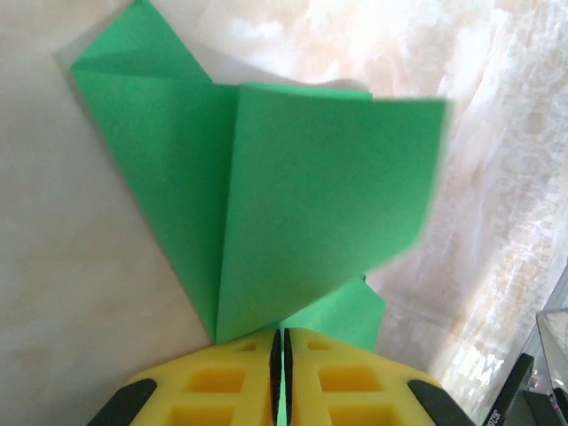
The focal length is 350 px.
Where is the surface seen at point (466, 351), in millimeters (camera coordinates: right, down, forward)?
(119, 86, 219)

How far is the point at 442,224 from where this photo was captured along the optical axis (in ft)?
0.491

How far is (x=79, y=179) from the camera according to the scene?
0.055 metres

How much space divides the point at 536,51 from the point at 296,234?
0.190m

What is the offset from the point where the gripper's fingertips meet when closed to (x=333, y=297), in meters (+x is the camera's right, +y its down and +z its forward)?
(0.016, -0.010, 0.011)

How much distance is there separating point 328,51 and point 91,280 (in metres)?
0.072

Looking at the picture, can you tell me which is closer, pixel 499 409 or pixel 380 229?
pixel 380 229

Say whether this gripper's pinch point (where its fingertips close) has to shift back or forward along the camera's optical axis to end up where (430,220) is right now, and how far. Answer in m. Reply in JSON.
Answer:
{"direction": "forward", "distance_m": 0.048}

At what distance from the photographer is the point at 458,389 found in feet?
0.745

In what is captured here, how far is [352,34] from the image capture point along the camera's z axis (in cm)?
8.8

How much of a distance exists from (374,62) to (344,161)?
0.046 metres

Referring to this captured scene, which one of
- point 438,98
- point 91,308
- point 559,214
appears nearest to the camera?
point 91,308

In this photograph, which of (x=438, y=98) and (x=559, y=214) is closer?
(x=438, y=98)

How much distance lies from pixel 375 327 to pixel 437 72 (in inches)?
3.67

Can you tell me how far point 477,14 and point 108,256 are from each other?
15.0cm

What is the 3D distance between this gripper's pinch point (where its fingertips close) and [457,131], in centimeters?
10.9

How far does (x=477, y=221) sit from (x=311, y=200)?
0.146 m

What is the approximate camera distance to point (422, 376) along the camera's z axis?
0.066m

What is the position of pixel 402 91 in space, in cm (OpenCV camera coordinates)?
(3.9, -3.9, 10.8)

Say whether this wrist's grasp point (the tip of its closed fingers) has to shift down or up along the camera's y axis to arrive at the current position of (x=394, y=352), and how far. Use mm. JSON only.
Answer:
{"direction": "down", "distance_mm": 24}

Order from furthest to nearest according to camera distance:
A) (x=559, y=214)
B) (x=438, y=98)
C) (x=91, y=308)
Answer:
(x=559, y=214) → (x=438, y=98) → (x=91, y=308)

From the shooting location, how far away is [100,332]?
63mm

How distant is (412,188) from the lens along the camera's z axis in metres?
0.070

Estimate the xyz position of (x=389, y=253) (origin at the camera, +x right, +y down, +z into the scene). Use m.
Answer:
(0.024, 0.008, 0.075)

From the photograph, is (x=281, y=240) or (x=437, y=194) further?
(x=437, y=194)

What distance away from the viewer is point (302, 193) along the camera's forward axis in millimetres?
69

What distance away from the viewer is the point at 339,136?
6.5 cm
